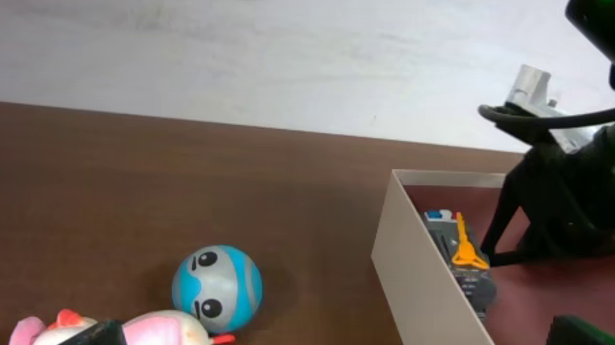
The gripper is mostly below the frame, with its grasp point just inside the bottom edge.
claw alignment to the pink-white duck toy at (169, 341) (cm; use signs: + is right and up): [-9.2, -10.6]
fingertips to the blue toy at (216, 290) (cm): 19.4
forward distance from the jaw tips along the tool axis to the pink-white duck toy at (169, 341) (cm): 10.2
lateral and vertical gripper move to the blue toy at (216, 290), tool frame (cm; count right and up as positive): [-7.8, -10.5]
